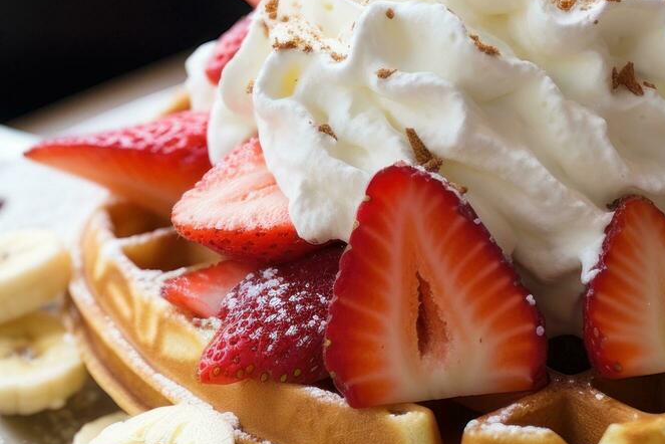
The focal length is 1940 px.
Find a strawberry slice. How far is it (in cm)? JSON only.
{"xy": [428, 300], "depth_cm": 36.7}
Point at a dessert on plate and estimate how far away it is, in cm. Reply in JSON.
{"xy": [505, 238], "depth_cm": 38.4}
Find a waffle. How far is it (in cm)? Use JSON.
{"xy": [557, 431], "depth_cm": 37.6}
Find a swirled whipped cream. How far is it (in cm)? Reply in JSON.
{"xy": [510, 58], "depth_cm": 38.4}
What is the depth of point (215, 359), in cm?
37.6
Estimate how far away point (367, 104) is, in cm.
38.7
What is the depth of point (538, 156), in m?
0.386
